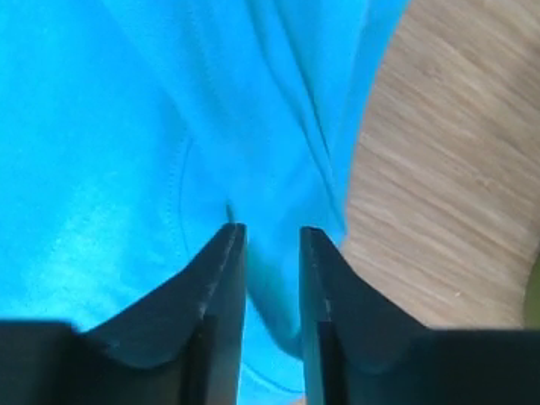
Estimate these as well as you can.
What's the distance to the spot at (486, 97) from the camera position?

about 24.2 cm

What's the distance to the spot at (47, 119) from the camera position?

about 20.1 cm

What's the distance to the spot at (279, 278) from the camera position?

about 22.9 cm

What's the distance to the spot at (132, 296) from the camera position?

about 22.5 cm

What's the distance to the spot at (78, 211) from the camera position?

about 21.1 cm

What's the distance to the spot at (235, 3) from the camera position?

about 19.4 cm

